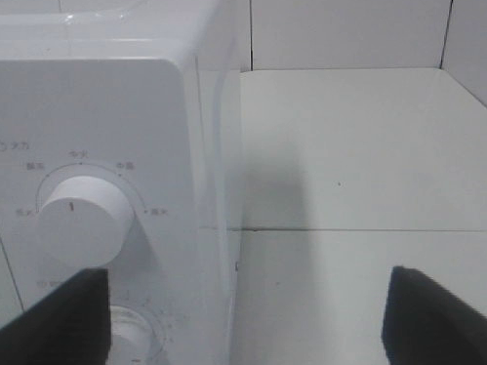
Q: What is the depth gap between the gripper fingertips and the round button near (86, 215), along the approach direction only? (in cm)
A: Estimated 8.2 cm.
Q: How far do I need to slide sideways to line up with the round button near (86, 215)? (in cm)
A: Approximately 6.4 cm to the left.
